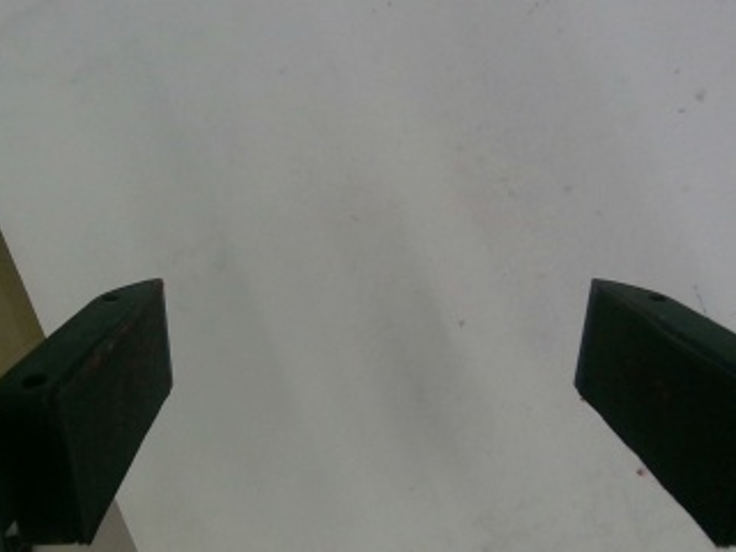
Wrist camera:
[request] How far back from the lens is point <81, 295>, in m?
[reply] 0.203
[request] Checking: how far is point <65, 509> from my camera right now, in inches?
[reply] 2.4
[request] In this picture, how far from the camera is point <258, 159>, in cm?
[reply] 19.9
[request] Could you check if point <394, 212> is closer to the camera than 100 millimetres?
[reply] no
